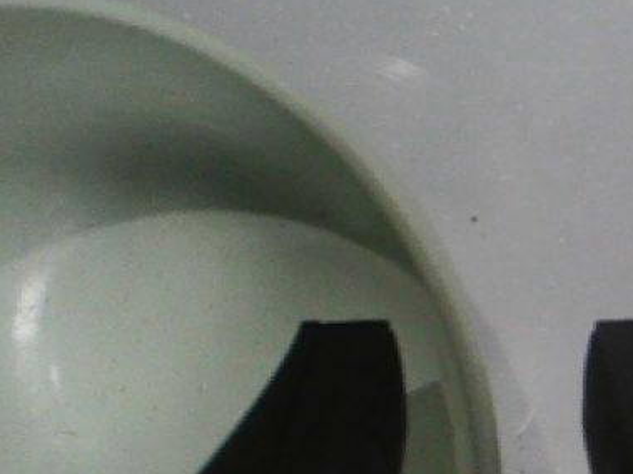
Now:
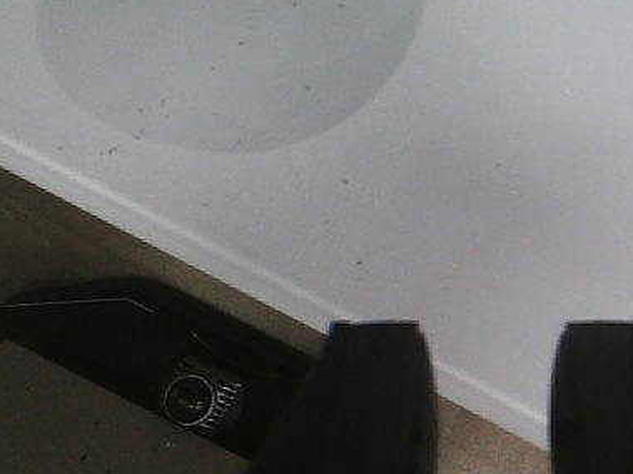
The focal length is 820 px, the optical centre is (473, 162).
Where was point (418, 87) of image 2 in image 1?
out of view
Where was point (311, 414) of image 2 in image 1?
on the gripper
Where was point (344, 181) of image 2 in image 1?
out of view
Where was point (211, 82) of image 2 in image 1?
out of view
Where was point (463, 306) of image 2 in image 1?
out of view
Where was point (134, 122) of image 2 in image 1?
out of view
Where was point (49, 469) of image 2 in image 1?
out of view
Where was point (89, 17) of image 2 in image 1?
out of view
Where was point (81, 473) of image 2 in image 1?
out of view
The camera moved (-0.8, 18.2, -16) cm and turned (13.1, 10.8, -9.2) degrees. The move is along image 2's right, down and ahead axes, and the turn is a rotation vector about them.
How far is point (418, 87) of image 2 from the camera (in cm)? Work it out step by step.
Match in image 1: out of view, so can't triangulate
Depth ≈ 29.6 cm
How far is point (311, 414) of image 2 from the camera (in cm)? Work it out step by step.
Match in image 1: it moves with the camera, so can't triangulate
Depth ≈ 8.6 cm
